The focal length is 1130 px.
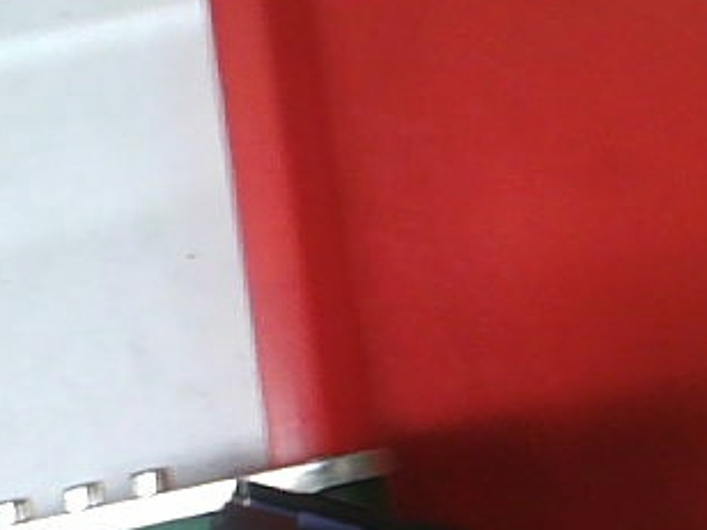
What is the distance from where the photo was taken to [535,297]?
0.905ft

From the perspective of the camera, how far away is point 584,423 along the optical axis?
10.62 inches

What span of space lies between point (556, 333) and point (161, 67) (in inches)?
4.73

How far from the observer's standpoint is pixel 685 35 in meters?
0.289

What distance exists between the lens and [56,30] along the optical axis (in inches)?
11.65

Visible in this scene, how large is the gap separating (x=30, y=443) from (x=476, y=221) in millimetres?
123

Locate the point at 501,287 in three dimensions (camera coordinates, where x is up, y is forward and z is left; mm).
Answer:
(-6, 276, -35)

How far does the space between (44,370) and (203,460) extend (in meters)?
0.047

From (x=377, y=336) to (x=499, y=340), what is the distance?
0.029m

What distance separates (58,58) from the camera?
0.295 metres

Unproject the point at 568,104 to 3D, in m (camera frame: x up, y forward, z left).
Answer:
(0.039, 0.286, -0.052)

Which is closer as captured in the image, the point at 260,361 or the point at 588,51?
the point at 260,361

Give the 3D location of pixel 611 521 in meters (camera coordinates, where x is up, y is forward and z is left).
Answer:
(-0.059, 0.266, -0.059)

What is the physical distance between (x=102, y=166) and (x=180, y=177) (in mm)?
21

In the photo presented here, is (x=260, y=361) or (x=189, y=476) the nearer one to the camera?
(x=260, y=361)

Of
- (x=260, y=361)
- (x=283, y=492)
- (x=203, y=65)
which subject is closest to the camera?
(x=283, y=492)

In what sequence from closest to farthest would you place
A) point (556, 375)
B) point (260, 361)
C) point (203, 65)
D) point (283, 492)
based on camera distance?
point (283, 492)
point (260, 361)
point (556, 375)
point (203, 65)

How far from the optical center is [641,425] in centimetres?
27.0

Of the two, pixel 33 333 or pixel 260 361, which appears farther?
pixel 33 333

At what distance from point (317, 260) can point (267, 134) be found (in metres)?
0.031

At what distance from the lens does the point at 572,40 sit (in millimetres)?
289

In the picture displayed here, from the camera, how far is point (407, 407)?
270 mm

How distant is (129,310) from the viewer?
0.281 m
